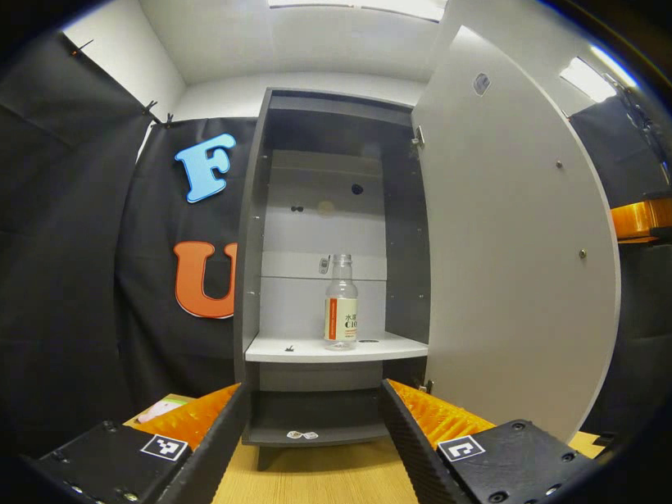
Camera-to-point at (x=180, y=253) range in mm?
about 815 mm
Estimate the camera's range to the point at (x=373, y=119). I need it in mm.
about 540 mm
which one is more distant the point at (x=455, y=225) or the point at (x=157, y=122)
the point at (x=157, y=122)
